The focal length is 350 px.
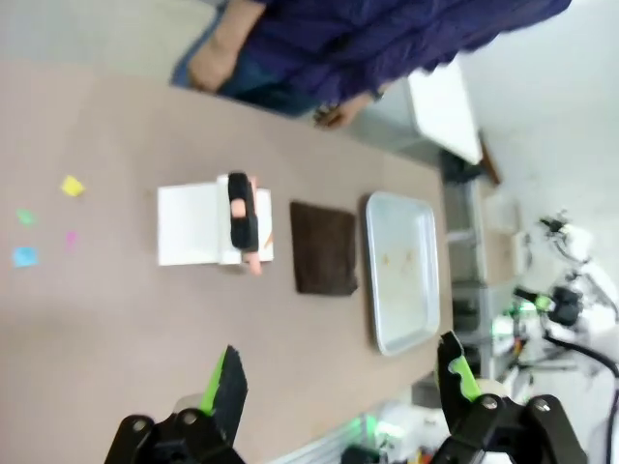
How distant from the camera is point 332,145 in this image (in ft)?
2.092

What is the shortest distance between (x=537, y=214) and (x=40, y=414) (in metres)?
3.672

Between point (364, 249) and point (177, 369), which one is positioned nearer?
point (177, 369)

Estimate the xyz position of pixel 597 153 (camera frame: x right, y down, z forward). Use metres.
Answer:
(2.730, -0.801, 2.358)

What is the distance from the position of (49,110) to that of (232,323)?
0.367 m

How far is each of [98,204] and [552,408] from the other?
16.87 inches

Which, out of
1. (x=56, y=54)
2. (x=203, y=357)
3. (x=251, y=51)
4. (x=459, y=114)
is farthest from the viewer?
(x=459, y=114)

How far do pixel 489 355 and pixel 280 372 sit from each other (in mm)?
1666

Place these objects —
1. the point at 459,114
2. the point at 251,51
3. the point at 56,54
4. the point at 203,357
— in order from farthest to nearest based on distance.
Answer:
1. the point at 459,114
2. the point at 56,54
3. the point at 251,51
4. the point at 203,357

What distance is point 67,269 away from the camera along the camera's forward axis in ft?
1.081

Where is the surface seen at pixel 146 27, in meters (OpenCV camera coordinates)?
(-0.588, -0.800, 1.064)

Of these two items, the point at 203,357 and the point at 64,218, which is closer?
the point at 64,218

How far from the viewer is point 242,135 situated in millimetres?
503

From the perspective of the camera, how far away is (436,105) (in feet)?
3.519

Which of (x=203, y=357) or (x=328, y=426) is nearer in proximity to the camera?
(x=203, y=357)

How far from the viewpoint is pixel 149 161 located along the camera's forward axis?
0.405 m

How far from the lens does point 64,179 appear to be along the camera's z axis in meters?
0.333

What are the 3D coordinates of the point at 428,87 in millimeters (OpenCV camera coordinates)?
(427, -513, 1058)

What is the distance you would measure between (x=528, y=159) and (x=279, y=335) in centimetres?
338.1

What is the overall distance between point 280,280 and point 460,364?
428 mm

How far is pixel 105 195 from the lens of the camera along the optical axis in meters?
0.367

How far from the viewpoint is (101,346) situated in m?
0.353

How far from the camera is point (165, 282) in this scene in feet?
1.337
